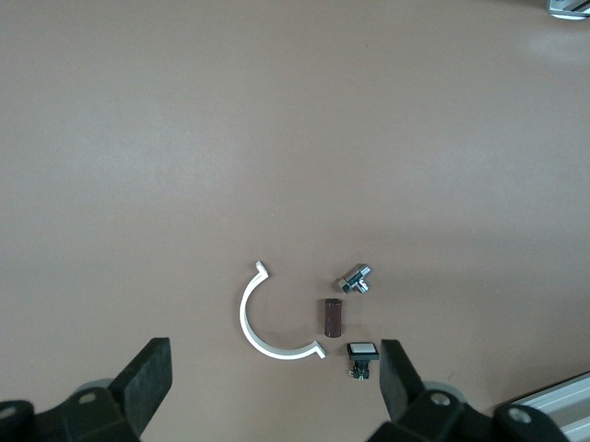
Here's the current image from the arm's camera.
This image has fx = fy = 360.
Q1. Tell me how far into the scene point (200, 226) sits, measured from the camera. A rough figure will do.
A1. That's 0.60 metres.

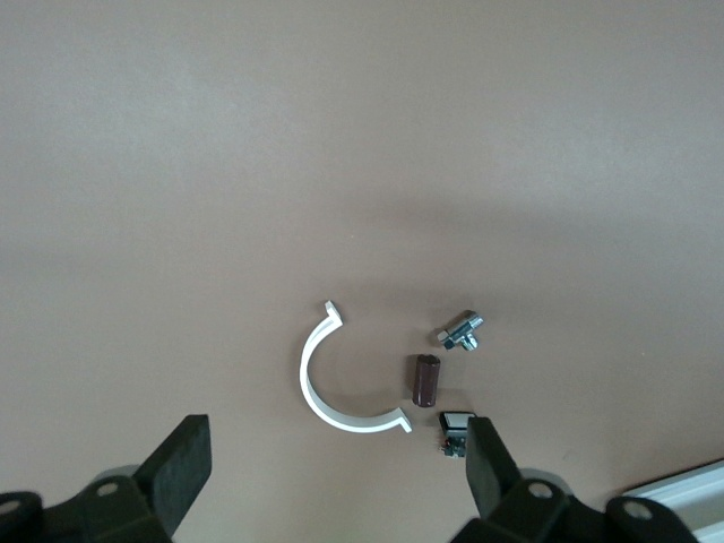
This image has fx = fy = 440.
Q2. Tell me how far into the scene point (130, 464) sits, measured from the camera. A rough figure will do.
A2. That's 0.57 metres.

